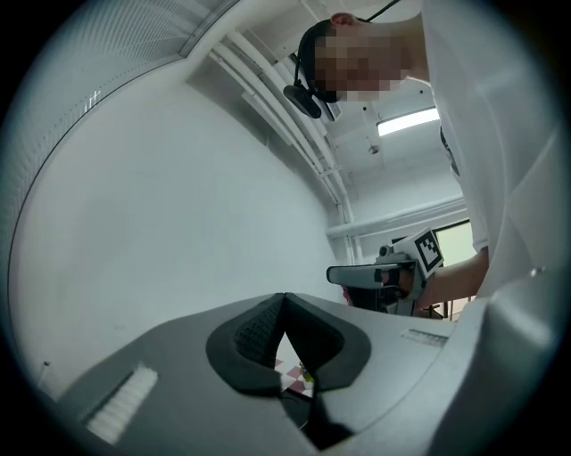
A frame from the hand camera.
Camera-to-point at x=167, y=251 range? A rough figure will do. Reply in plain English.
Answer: 43 cm, roughly.
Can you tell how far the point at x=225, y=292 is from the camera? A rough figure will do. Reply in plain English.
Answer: The point at x=225, y=292 sits about 61 cm away.
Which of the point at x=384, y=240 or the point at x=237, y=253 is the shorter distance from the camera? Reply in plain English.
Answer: The point at x=237, y=253.
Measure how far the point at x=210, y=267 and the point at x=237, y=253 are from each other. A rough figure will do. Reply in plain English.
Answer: 18 cm
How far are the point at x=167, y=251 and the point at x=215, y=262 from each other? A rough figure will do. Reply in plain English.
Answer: Around 23 cm, point to point.
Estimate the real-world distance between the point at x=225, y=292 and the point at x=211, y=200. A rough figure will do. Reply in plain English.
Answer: It comes to 48 cm.
